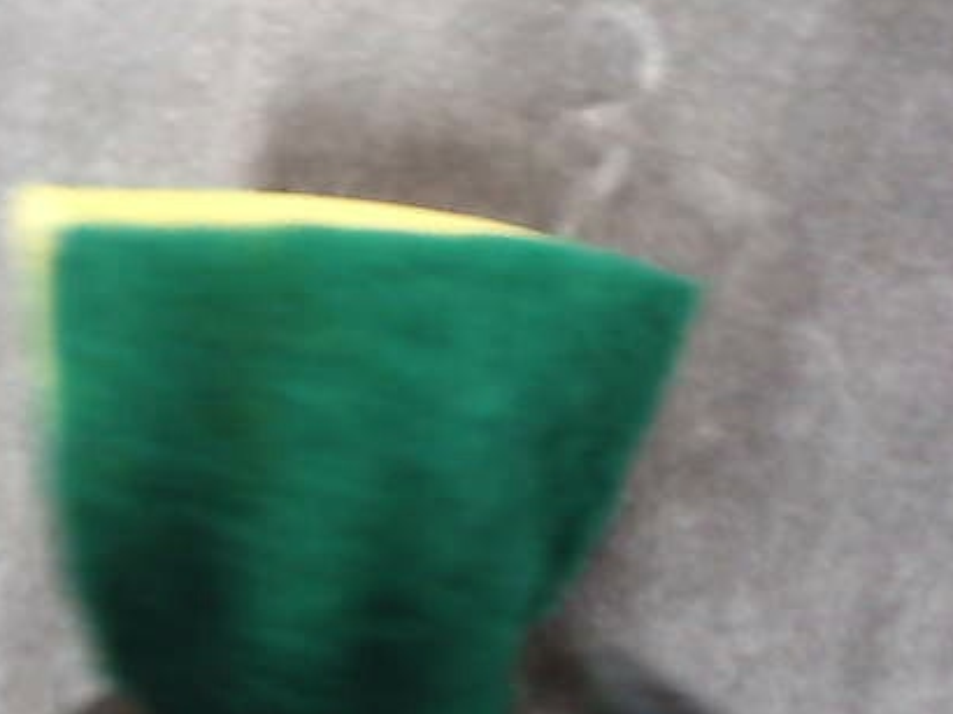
How far should you strafe to line up with the sponge in centimetres? Use a full sentence. The left/right displacement of the sponge relative to the tool tip is 0.6 centimeters to the left.
Looking at this wrist-camera photo, should the end effector go up or down to be pointed right at the sponge? Use a full sentence. In the wrist camera frame, the gripper points at the sponge by going up.
